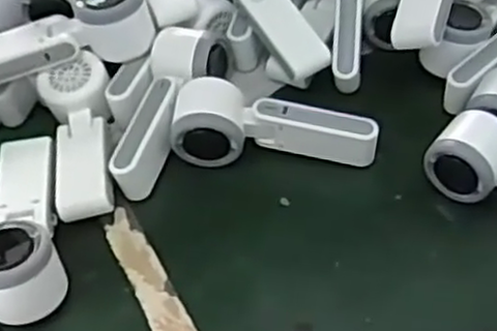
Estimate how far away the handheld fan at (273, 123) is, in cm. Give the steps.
Edges: (171, 116), (375, 150)
Actual span ≈ 17.2 cm
Apparent span = √((375 - 171)² + (150 - 116)²) = 207 px
Focal length ≈ 730 px
Distance from the camera = focal length · actual span / apparent span = 730 · 17.2 / 207 = 60.7 cm
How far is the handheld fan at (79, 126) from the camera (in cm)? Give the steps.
Edges: (69, 61), (94, 216)
Actual span ≈ 12.9 cm
Apparent span = √((94 - 69)² + (216 - 61)²) = 157 px
Distance from the camera = focal length · actual span / apparent span = 730 · 12.9 / 157 = 60.0 cm
